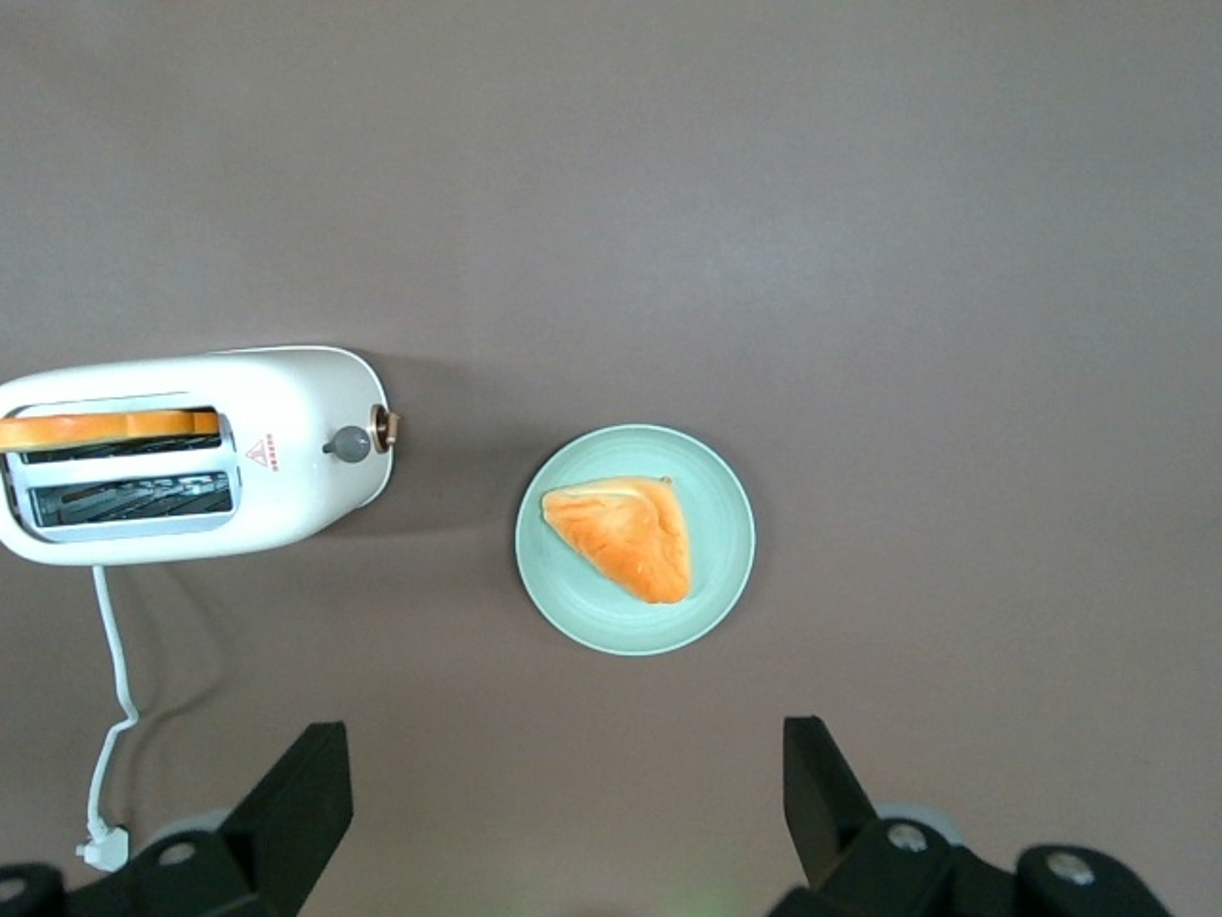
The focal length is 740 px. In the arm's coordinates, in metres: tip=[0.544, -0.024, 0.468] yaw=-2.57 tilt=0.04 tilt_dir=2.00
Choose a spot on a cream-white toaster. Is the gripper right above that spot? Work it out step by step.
Cream-white toaster: pixel (287, 501)
Going straight down, the gripper lands at: (613, 433)
Offset right in the image ≈ -0.205 m
Offset up in the image ≈ -0.020 m
Image right, in the arm's axes = (cos(yaw), sin(yaw)) = (cos(-2.57), sin(-2.57)) = (-0.841, -0.541)
Image up, in the arm's axes = (-sin(yaw), cos(yaw)) = (0.541, -0.841)
Move = offset right * image right + offset up * image up = -0.205 * (-0.841, -0.541) + (-0.020) * (0.541, -0.841) = (0.162, 0.128) m
New position = tip + move = (0.544, -0.024) + (0.162, 0.128) = (0.706, 0.104) m
Distance to move = sqrt(0.162^2 + 0.128^2) = 0.206 m
Lined up (within 0.02 m)? 0.206 >= 0.02, so no
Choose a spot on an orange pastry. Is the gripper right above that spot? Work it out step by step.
Orange pastry: pixel (621, 535)
Going straight down, the gripper lands at: (613, 433)
Offset right in the image ≈ 0.005 m
Offset up in the image ≈ -0.078 m
Image right, in the arm's axes = (cos(yaw), sin(yaw)) = (cos(-2.57), sin(-2.57)) = (-0.841, -0.541)
Image up, in the arm's axes = (-sin(yaw), cos(yaw)) = (0.541, -0.841)
Move = offset right * image right + offset up * image up = 0.005 * (-0.841, -0.541) + (-0.078) * (0.541, -0.841) = (-0.046, 0.063) m
New position = tip + move = (0.544, -0.024) + (-0.046, 0.063) = (0.498, 0.039) m
Distance to move = sqrt((-0.046)^2 + 0.063^2) = 0.078 m
Lined up (within 0.02 m)? 0.078 >= 0.02, so no
